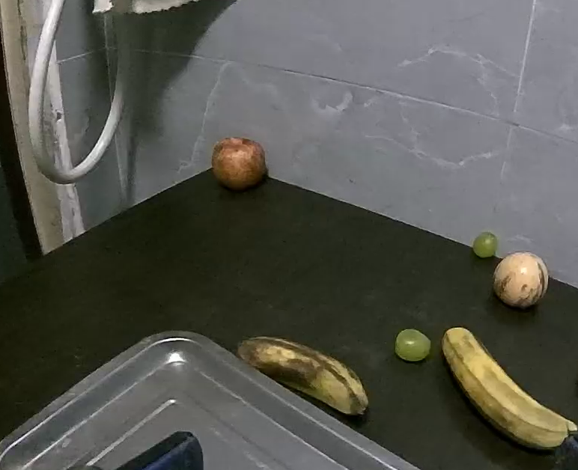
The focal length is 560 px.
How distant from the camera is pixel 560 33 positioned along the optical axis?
427 mm

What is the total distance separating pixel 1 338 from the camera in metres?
0.445

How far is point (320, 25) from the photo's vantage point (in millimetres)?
576

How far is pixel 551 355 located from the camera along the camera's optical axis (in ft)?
1.388

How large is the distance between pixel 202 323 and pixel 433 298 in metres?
0.209

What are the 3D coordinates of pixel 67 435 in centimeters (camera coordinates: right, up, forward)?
(-16.4, -13.7, 36.0)

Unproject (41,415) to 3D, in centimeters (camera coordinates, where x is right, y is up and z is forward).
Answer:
(-18.1, -12.1, 35.4)

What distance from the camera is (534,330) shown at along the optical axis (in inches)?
17.86

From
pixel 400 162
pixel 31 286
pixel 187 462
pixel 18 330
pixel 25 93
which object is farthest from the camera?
pixel 25 93

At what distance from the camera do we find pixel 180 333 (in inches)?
16.90

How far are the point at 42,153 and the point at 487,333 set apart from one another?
1.837 feet

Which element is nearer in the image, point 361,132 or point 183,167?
point 361,132

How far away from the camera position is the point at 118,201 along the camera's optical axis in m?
0.942

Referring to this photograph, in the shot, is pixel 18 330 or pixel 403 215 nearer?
pixel 18 330

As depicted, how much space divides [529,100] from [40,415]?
1.600 ft

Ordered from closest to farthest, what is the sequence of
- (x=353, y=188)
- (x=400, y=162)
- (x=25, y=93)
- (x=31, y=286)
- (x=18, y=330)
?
(x=18, y=330) < (x=31, y=286) < (x=400, y=162) < (x=353, y=188) < (x=25, y=93)

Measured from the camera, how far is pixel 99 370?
15.51 inches

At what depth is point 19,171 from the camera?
838 millimetres

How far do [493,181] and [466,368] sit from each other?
0.230 m

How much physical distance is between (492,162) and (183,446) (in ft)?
1.546

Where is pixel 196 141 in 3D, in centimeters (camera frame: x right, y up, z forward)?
(-13.2, 13.2, 77.2)

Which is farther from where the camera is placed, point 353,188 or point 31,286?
point 353,188

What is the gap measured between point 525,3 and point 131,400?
0.466 metres
